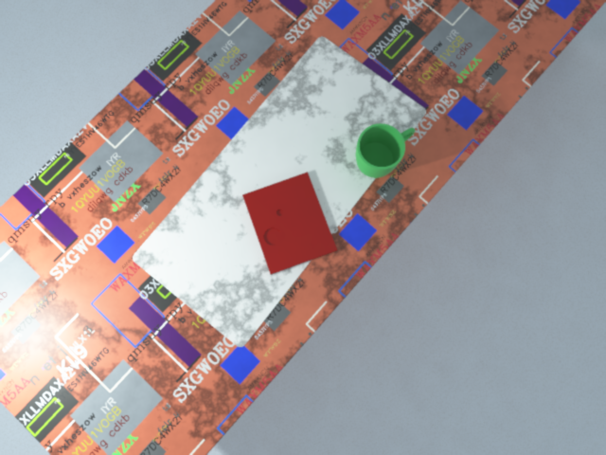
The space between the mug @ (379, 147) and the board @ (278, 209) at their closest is 0.10 m.
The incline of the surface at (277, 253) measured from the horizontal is 0°.
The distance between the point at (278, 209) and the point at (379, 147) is 0.26 m.
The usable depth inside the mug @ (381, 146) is 0.08 m.
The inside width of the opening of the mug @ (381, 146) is 0.09 m.
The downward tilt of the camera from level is 79°.
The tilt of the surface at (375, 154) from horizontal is 0°.
